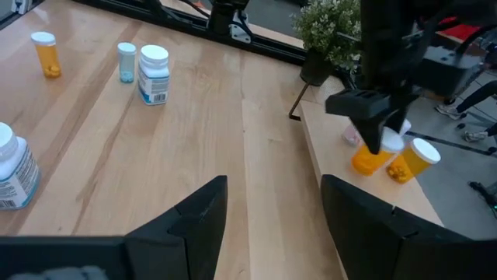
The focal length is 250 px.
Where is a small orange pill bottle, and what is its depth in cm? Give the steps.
Pixel: (42, 38)
Edge pixels: (41, 32), (56, 77)
Size in the image = √((56 − 41)² + (77 − 32)²) = 47 px
True size ≈ 6.5 cm
Depth = focal length × true size ÷ size in the image = 250 × 6.5 ÷ 47 = 34.6 cm
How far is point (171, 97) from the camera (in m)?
0.438
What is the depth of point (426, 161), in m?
0.364
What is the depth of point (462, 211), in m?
1.873
